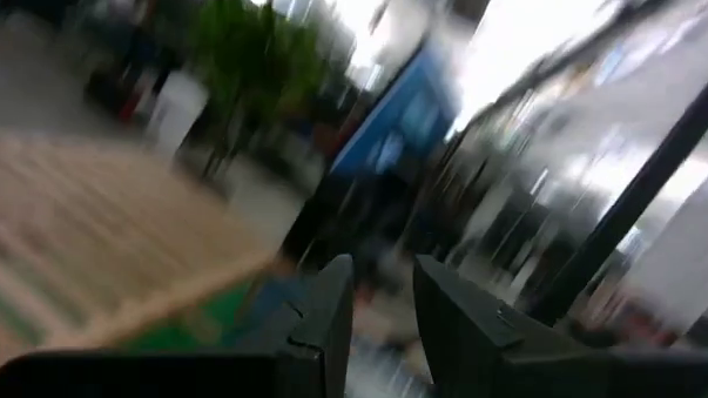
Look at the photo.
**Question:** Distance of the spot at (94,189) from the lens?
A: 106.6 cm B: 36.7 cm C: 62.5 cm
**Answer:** B

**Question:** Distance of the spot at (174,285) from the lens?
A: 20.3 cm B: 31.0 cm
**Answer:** B

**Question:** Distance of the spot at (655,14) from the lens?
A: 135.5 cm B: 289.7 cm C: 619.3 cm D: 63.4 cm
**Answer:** B

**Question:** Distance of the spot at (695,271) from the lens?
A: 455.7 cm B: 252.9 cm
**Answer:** B

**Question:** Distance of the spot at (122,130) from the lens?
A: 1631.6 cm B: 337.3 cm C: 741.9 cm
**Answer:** B

